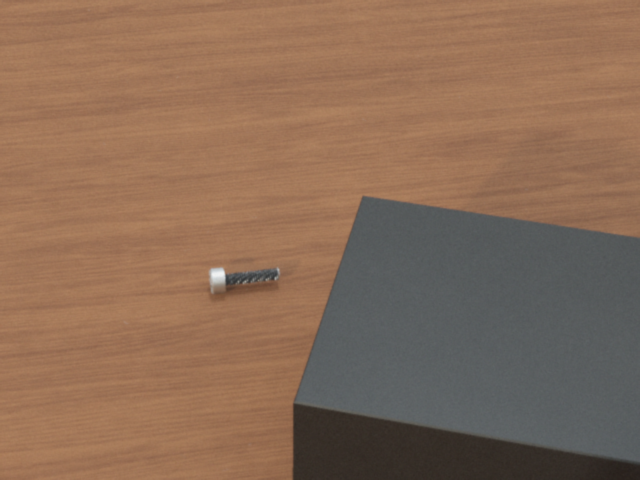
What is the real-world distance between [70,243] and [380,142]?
22.5 cm

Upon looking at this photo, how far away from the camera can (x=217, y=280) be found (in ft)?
2.64

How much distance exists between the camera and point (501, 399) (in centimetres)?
62.2

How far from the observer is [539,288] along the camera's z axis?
26.80 inches

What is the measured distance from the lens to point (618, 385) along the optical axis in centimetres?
63.0

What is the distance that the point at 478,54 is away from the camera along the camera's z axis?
1025mm

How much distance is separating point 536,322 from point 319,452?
0.12 metres

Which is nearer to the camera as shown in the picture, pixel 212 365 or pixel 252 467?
pixel 252 467

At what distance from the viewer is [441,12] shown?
3.517 feet

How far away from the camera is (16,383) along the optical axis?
0.76m

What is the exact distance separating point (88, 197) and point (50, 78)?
0.15 m

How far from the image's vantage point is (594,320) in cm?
66.3

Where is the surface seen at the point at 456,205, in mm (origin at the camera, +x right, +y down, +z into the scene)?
(88, -22, 885)

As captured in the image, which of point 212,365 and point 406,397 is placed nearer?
point 406,397

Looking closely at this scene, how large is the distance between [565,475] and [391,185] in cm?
32.8

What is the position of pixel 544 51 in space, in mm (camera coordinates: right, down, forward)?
(168, -141, 1030)

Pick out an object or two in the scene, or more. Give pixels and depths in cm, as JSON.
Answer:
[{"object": "bolt", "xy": [239, 278], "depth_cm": 81.2}]

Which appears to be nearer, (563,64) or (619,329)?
(619,329)
